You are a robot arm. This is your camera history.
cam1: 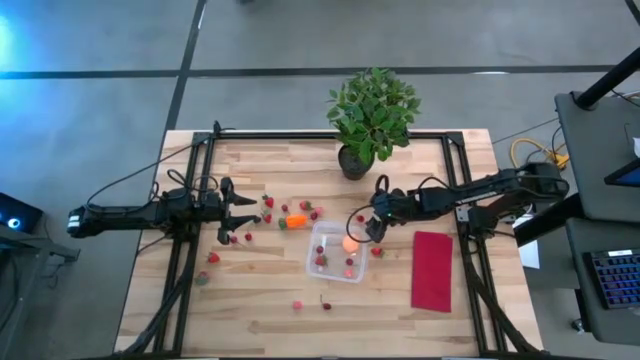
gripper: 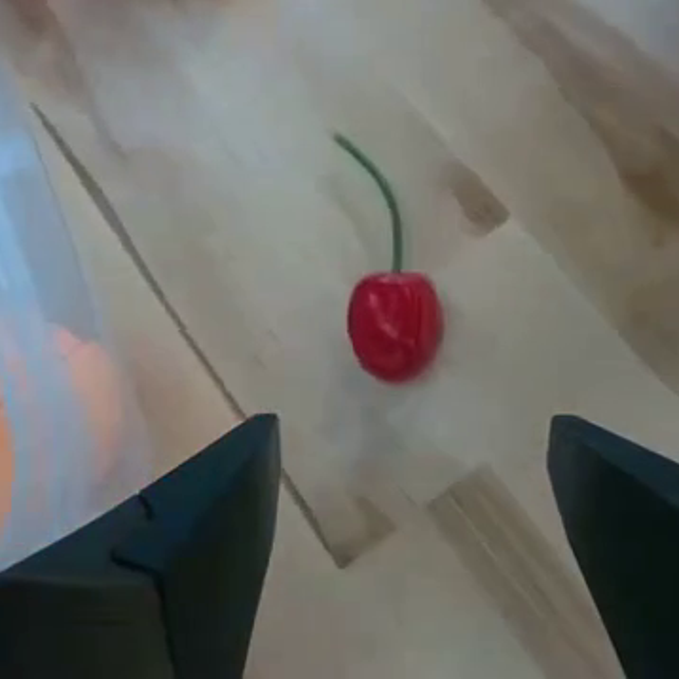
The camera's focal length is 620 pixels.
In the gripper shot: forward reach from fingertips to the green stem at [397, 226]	66 millimetres
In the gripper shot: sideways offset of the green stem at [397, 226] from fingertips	left: 4 millimetres
